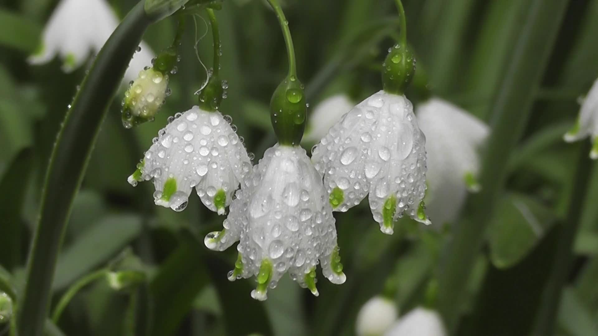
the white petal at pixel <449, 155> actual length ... 2 centimetres
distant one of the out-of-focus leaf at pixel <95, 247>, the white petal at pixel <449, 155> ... the out-of-focus leaf
